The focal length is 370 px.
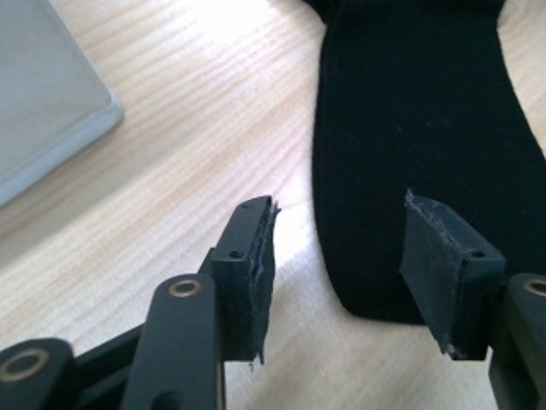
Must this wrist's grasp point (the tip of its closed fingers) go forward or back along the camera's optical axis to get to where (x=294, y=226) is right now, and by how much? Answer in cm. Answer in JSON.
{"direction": "forward", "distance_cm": 2.5}

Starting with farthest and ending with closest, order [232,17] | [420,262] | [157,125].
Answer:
[232,17] → [157,125] → [420,262]

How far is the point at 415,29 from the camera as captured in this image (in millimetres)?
176

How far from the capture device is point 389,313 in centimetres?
12.1

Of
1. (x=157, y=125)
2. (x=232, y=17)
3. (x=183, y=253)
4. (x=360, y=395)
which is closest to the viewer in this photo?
(x=360, y=395)

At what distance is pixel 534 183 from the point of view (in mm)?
138

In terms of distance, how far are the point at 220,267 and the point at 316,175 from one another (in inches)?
3.15

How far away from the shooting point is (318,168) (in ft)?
0.479

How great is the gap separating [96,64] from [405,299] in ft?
0.550

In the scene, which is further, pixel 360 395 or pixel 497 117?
pixel 497 117

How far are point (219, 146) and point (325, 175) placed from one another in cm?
4.5

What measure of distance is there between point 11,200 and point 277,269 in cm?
10.4

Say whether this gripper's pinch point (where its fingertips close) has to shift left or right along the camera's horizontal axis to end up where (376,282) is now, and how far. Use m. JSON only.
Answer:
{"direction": "right", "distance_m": 0.018}

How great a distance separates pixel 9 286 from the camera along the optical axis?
13.3 centimetres

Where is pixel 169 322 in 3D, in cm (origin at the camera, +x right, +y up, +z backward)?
(-1.7, -1.9, -6.2)

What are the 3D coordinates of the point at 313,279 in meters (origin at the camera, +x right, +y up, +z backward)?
(0.014, -0.026, -0.128)

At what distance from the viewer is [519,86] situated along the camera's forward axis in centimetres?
16.0

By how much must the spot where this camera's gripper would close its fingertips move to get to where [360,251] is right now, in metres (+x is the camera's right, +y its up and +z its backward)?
(0.013, -0.009, -0.018)

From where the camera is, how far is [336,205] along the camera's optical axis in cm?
13.9

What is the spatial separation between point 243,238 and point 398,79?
0.400 ft

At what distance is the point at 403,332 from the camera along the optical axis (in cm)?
11.9

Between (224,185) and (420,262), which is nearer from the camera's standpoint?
(420,262)

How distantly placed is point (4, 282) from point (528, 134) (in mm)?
209

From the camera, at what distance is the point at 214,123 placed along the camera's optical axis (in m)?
0.159

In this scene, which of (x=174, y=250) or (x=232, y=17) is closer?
(x=174, y=250)

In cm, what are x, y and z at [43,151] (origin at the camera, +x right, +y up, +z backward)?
(-8.4, 2.0, -14.2)

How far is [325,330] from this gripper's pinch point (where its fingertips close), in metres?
0.035
